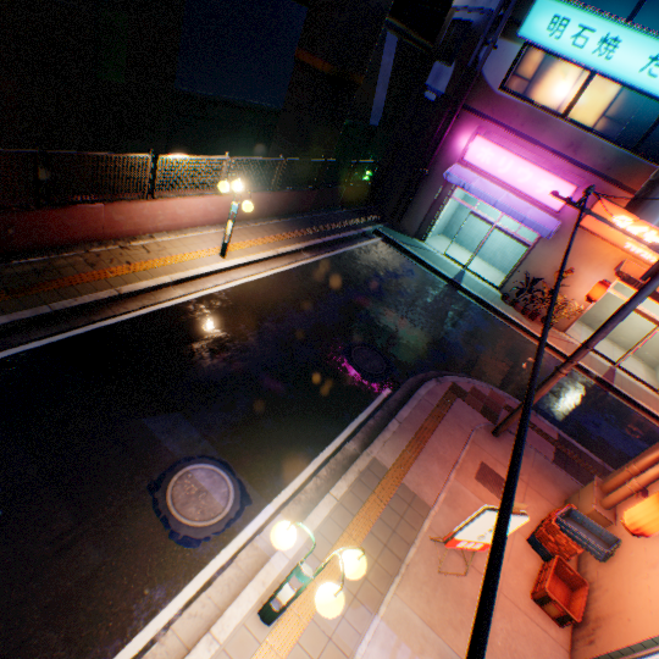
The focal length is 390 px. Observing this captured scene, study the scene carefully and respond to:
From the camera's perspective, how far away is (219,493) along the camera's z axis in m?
6.37

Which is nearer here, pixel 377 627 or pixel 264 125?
pixel 377 627

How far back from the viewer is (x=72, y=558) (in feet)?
16.4

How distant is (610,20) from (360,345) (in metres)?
13.9

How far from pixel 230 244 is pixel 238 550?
8.92m

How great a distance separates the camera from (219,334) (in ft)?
30.3

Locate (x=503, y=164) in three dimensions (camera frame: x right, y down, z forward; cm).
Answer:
(721, -686, 1645)

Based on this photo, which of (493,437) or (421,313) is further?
(421,313)

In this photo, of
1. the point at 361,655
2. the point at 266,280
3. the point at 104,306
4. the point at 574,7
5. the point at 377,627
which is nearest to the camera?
the point at 361,655

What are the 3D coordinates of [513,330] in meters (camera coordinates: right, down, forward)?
(7.55, 0.03, 16.18)

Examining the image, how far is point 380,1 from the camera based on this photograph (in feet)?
48.5

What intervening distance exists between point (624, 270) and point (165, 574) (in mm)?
17560

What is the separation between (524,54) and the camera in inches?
607

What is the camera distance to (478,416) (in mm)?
10369

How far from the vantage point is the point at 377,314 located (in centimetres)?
1289

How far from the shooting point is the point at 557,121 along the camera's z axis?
49.2 ft

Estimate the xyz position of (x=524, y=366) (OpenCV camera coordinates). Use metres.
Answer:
(6.96, 1.34, 14.05)

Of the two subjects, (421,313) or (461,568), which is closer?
(461,568)

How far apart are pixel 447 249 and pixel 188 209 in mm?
12561

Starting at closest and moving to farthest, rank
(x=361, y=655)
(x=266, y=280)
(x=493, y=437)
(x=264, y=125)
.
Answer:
(x=361, y=655) < (x=493, y=437) < (x=266, y=280) < (x=264, y=125)

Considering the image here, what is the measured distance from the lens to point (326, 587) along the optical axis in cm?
370

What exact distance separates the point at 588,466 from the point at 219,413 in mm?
9820

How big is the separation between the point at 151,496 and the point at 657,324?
1864cm
